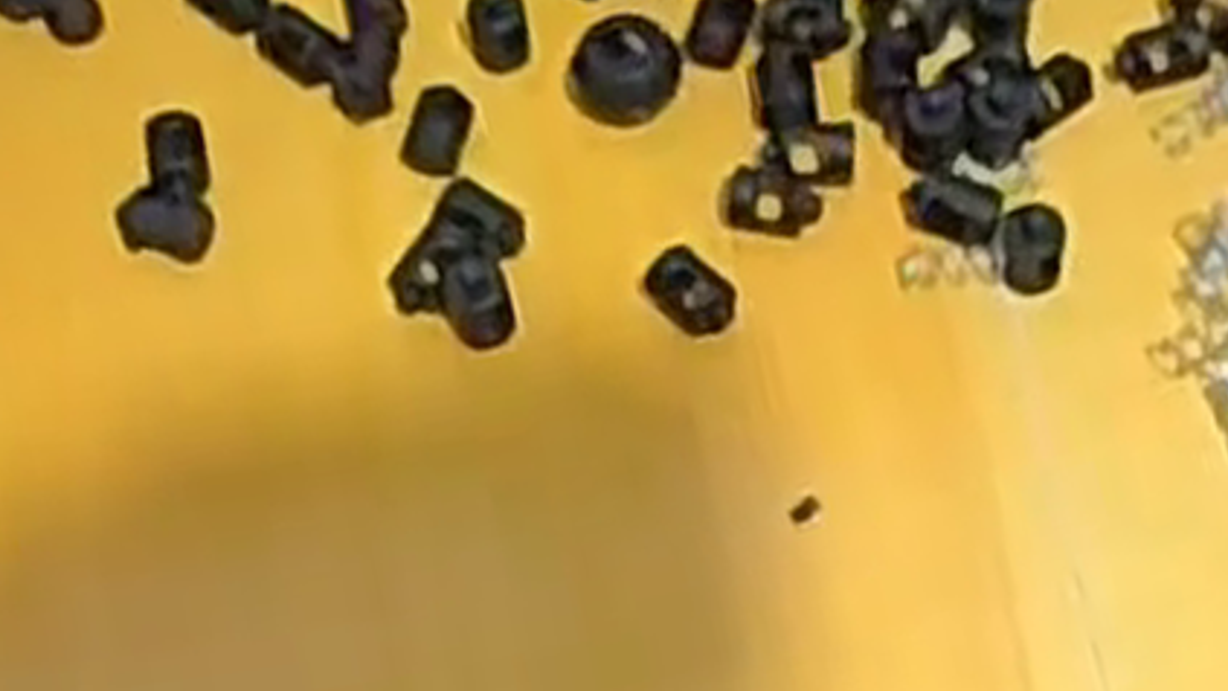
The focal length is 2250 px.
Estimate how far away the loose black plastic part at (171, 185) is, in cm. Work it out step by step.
Endpoints: (172, 108), (172, 261)
Actual span ≈ 2.5 cm
Span in pixels = 261 − 108 = 153 px
Distance = focal length × actual span / span in pixels = 2250 × 2.5 / 153 = 36.8 cm
